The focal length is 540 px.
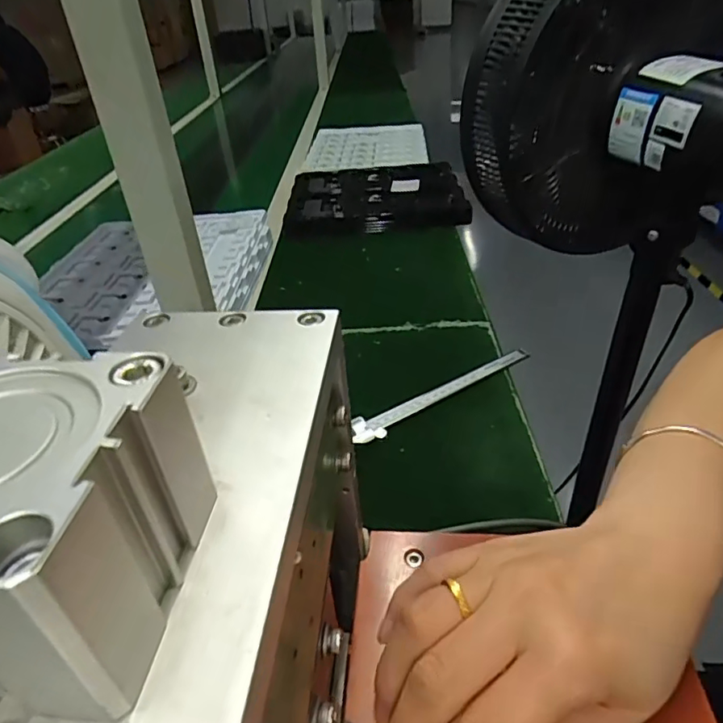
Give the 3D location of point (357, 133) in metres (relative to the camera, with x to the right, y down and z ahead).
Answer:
(-0.009, -0.589, 1.388)

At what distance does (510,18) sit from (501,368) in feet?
1.12

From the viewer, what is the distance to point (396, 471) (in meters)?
0.46

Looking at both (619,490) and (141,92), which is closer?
(619,490)

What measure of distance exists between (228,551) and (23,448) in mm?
47

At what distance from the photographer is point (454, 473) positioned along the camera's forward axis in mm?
454

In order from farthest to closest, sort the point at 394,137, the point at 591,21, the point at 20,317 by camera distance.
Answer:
the point at 394,137, the point at 591,21, the point at 20,317

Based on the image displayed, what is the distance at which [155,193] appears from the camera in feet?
1.45

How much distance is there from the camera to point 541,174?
1.845ft

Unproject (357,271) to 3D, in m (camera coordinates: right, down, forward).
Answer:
(-0.007, -0.144, 0.858)

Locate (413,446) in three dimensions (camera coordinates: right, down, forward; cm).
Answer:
(4.6, 7.5, 47.4)

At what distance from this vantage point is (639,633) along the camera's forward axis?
0.591 ft

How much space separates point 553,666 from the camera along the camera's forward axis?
172 mm

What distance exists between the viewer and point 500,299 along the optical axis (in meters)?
0.79

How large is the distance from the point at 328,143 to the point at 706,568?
1.40 m

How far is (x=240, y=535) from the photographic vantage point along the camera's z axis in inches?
4.76

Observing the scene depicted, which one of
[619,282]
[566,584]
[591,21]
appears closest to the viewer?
[566,584]

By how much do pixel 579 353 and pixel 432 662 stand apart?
2.339 feet

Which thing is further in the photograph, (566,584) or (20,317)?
(20,317)

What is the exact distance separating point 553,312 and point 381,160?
62.9 centimetres

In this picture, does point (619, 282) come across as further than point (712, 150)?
Yes

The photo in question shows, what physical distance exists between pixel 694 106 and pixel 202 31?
2222mm

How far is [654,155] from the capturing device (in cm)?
50.3
